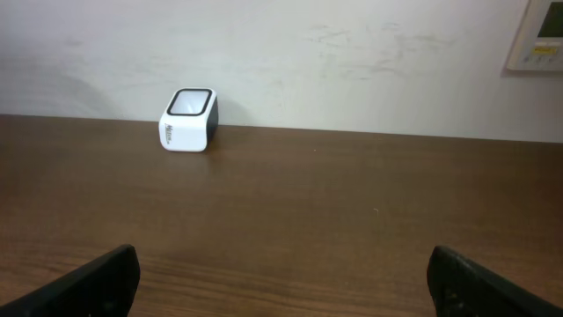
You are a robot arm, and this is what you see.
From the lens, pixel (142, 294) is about 0.274 m away.
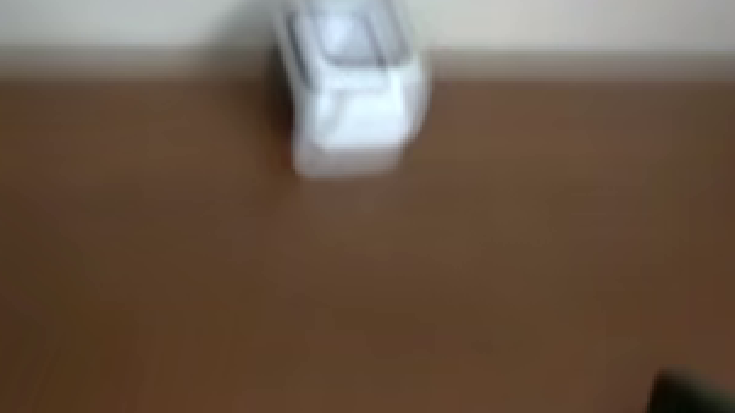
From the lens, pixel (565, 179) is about 0.676 m away.
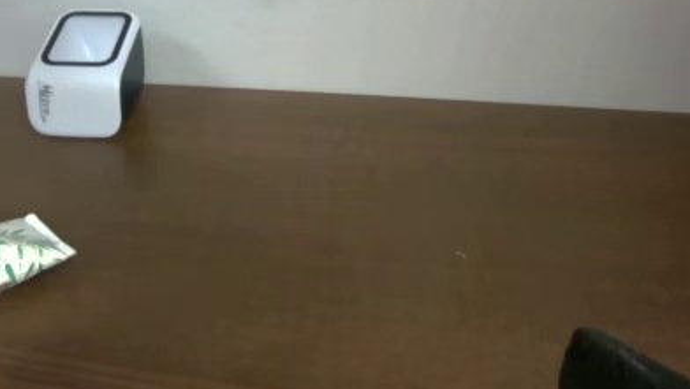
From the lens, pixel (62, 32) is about 0.513 m away.
